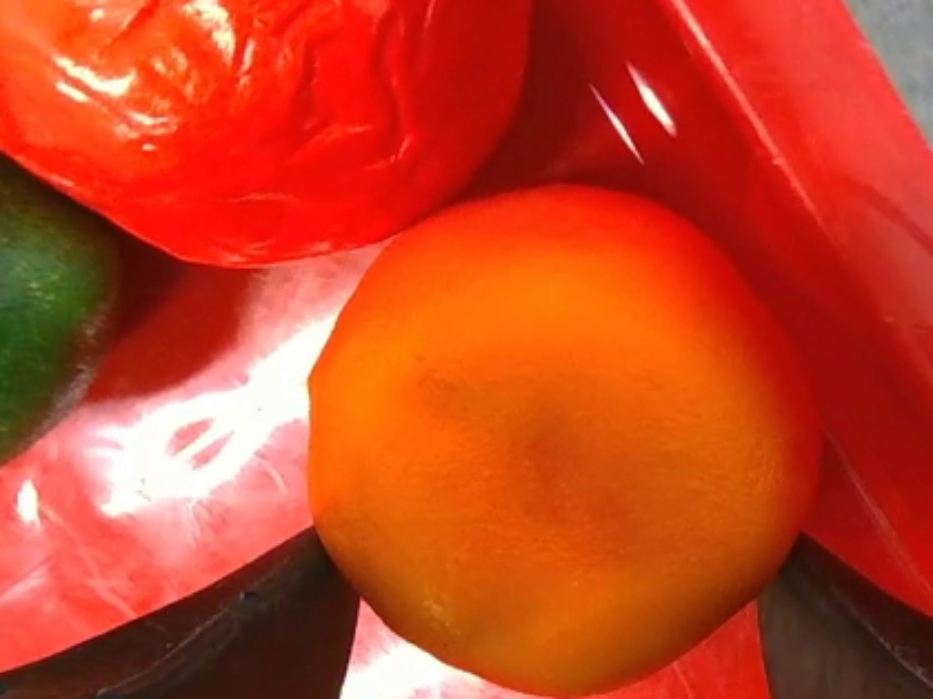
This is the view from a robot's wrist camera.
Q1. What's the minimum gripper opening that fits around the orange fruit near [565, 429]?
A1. Somewhere near 65 mm.

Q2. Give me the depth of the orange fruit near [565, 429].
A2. The depth is 105 mm.

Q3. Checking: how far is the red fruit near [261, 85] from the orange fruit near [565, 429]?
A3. Best guess: 51 mm.

